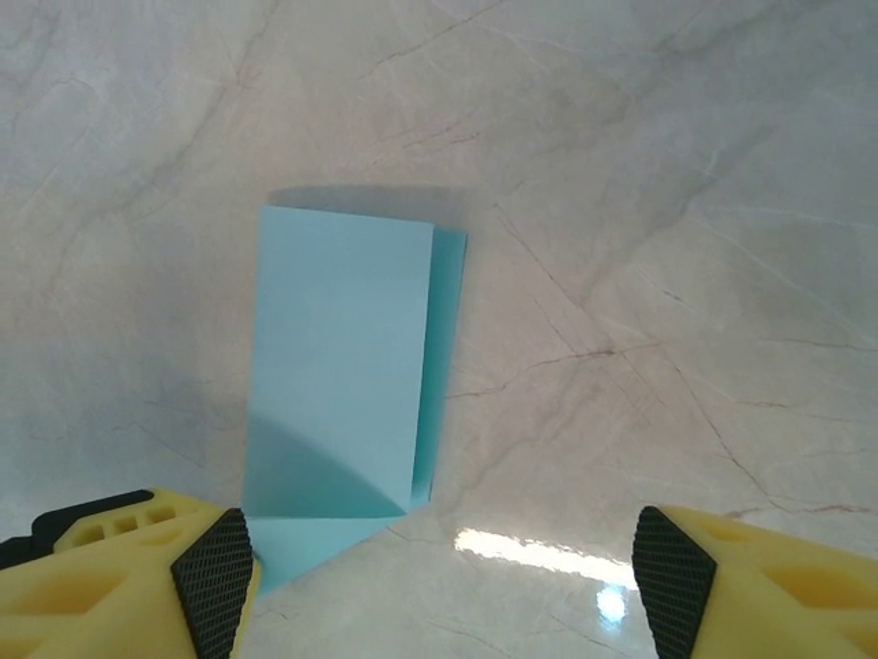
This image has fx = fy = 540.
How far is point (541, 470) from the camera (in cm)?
17.3
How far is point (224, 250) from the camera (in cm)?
24.5
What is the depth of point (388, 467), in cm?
19.9
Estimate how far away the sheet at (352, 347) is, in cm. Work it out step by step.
Physical size: about 13.1 cm
Endpoints: (335, 555), (363, 216)
Apparent size = sqrt((363 - 335)^2 + (555 - 216)^2) = 340 px
Depth = focal length * physical size / apparent size = 540 * 13.1 / 340 = 20.8 cm
